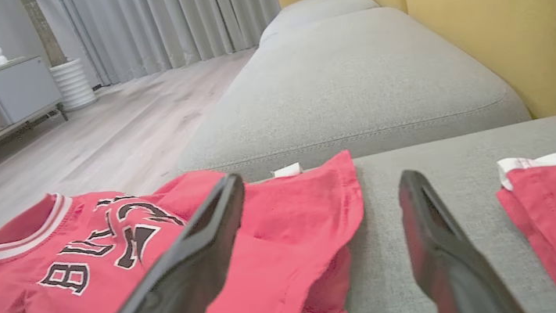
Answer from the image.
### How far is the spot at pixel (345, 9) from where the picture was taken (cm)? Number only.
167.7

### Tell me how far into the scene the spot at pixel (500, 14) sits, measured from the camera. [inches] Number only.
23.2

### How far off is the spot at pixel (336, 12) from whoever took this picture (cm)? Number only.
169.2

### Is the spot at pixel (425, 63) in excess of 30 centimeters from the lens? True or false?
True.

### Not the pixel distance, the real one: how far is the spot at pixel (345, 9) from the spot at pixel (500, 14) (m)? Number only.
1.168

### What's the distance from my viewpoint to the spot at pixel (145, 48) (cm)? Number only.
377.3

